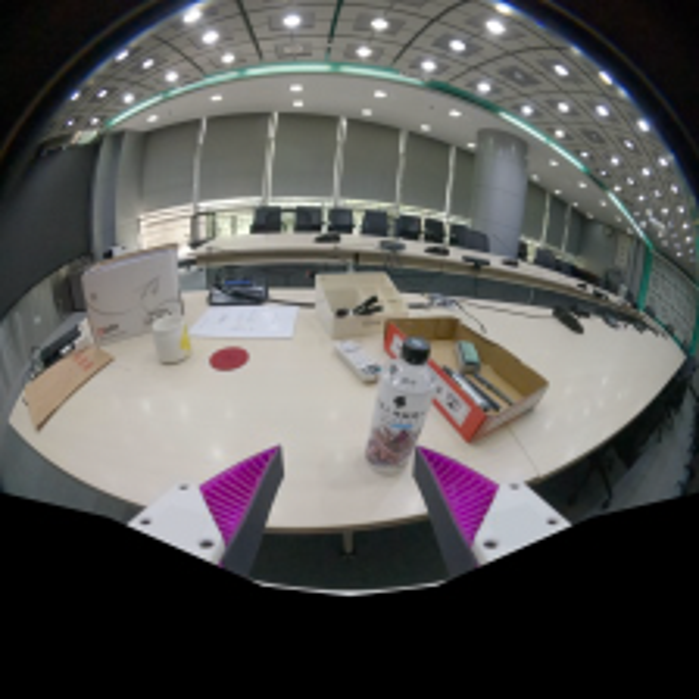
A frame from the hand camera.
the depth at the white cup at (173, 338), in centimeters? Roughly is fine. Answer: Close to 47 centimeters.
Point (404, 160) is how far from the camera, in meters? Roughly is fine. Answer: Looks like 5.00 meters.
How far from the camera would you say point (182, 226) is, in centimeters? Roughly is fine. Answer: Depth: 417 centimeters.
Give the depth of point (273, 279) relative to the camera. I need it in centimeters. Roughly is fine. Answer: About 208 centimeters.
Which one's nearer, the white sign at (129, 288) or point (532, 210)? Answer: The closer one is the white sign at (129, 288).
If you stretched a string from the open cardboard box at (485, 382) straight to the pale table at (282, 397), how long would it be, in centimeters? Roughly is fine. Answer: It comes to 39 centimeters.
